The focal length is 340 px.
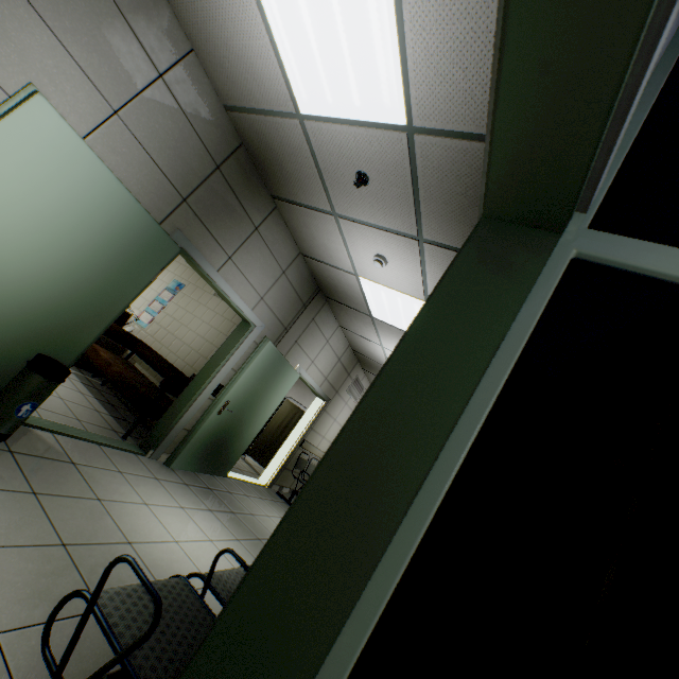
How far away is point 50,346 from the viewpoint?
2764 mm

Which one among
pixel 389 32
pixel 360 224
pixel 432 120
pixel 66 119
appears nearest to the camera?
pixel 389 32

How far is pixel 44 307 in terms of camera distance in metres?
2.60

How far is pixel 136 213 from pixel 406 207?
2266 mm

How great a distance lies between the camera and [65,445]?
3117 mm

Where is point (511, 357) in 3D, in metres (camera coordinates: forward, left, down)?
(0.66, -0.34, 0.03)

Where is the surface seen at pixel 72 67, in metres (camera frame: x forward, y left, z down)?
(2.31, 1.82, -1.86)

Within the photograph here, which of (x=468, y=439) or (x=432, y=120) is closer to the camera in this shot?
(x=468, y=439)

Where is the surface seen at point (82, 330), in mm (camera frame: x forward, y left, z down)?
(2910, 2205, -77)

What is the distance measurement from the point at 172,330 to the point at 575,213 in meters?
6.44

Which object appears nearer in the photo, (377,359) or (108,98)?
(108,98)

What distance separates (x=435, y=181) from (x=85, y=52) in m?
2.58

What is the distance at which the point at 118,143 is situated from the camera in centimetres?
268

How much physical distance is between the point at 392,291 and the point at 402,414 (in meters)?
3.59

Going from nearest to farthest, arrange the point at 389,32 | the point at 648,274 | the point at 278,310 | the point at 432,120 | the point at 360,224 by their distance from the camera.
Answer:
the point at 648,274 → the point at 389,32 → the point at 432,120 → the point at 360,224 → the point at 278,310

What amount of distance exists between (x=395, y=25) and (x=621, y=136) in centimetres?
172

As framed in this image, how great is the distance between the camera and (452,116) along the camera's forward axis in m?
2.00

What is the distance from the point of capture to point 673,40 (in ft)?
3.17

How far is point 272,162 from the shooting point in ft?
11.4

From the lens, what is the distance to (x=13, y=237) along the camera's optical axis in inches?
89.6

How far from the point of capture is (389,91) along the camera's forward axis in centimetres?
211

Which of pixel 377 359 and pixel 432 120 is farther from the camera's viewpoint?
pixel 377 359

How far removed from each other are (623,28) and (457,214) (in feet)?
7.27
